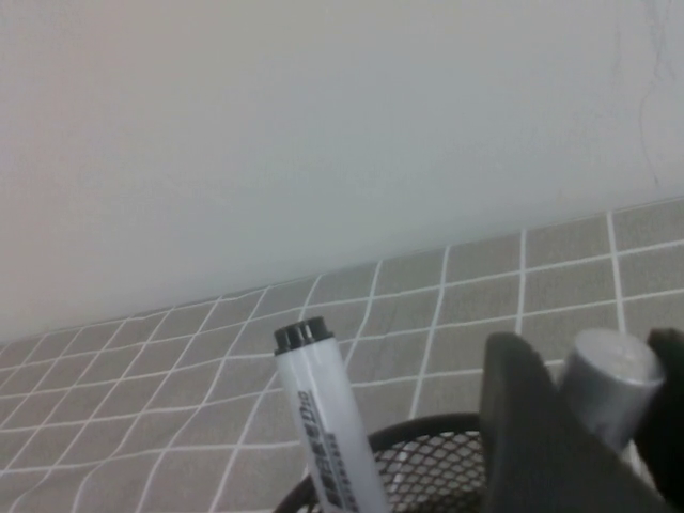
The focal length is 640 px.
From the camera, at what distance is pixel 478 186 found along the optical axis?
419 millimetres

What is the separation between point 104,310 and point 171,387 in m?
0.17

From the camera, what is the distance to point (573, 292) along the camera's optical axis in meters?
0.35

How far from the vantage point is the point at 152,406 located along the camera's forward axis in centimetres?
44.0

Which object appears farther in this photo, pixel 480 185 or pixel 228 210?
pixel 228 210

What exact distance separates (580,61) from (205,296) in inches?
13.27

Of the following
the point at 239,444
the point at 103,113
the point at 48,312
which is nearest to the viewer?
the point at 239,444

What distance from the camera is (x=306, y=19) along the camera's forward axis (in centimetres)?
38.3

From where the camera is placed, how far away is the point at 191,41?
410 millimetres

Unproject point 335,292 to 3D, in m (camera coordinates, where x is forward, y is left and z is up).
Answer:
(0.463, -0.001, -0.021)

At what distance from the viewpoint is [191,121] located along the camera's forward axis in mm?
444

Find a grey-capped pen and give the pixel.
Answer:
(604, 369)

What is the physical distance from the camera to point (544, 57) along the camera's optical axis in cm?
36.2

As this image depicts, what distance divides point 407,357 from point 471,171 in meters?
0.13

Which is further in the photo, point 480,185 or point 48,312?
point 48,312

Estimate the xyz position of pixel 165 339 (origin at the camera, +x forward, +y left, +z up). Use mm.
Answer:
(518, 135, -60)

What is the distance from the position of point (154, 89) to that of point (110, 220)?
130 mm

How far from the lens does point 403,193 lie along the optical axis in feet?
1.43
